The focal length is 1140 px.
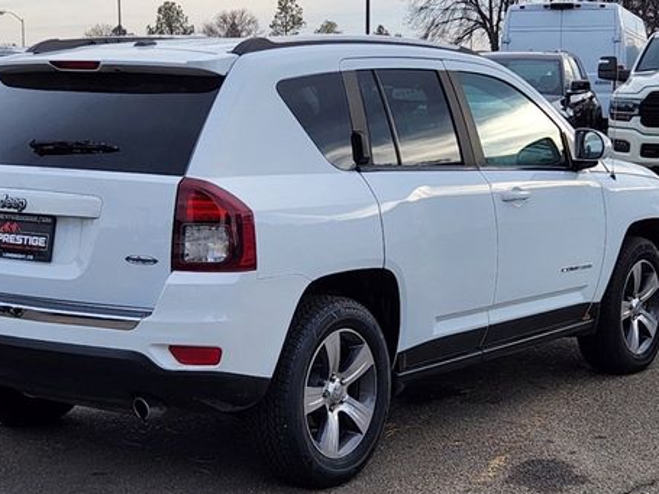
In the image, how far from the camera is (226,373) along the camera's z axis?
4057 millimetres

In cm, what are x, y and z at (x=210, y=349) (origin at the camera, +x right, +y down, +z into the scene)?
(-42, 36, 402)

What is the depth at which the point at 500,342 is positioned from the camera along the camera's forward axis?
5481 millimetres

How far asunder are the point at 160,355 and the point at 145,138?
821 mm

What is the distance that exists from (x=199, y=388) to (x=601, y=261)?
281cm

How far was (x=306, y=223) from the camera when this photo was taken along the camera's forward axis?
4.28m

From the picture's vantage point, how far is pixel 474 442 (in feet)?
17.0

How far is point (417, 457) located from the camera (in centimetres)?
498

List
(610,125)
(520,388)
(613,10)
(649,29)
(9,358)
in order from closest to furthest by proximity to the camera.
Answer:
(9,358) < (520,388) < (610,125) < (613,10) < (649,29)

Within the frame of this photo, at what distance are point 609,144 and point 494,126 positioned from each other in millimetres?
841

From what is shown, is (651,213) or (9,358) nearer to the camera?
(9,358)

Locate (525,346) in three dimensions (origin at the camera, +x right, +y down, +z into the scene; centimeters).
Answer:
(96, 49, 569)

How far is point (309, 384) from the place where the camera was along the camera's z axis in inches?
177

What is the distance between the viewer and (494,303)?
534 centimetres

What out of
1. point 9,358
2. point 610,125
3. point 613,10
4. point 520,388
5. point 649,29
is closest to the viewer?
point 9,358

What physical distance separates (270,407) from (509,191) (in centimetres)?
175

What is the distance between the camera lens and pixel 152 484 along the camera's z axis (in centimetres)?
461

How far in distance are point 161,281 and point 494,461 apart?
1.77m

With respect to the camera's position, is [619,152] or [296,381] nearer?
[296,381]

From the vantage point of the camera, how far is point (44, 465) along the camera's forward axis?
4.83 meters

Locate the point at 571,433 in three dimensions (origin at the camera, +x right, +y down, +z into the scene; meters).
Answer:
(1.11, 0.86, 5.34)

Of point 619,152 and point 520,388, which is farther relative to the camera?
point 619,152

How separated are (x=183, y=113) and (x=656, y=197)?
3.37 metres
